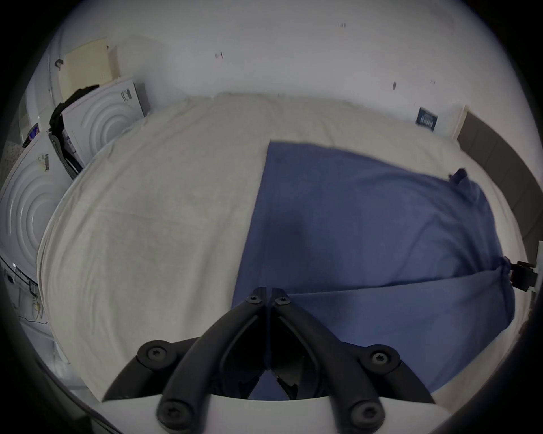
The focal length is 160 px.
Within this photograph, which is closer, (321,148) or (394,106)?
(321,148)

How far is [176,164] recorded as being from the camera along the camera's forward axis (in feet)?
0.805

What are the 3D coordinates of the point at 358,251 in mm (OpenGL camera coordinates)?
(90, -35, -149)

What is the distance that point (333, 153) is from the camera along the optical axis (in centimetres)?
24.1

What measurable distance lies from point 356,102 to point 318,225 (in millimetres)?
926

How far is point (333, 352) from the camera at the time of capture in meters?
0.045

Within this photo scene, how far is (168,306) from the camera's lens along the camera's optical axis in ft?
0.379

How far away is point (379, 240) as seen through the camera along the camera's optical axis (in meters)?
0.155

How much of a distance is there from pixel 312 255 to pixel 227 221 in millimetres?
96

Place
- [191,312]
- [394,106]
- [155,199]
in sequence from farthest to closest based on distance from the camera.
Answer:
[394,106]
[155,199]
[191,312]

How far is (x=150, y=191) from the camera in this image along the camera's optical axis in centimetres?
20.6

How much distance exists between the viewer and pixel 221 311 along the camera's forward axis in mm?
117

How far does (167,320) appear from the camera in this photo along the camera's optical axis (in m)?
0.108

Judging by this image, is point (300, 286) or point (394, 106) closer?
point (300, 286)

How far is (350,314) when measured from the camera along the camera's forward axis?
0.380 feet

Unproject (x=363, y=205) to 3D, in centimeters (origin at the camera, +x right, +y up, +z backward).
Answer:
(11.5, 1.5, -18.1)

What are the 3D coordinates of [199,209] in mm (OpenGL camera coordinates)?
(-87, 10, -182)

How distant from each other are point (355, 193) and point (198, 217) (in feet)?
0.649

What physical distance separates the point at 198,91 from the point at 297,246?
111.3cm

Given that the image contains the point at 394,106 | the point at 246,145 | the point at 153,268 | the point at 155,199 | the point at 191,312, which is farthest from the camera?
the point at 394,106

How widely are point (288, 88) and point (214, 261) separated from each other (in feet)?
3.076

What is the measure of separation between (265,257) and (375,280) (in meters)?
0.113

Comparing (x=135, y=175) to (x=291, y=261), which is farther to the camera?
(x=135, y=175)
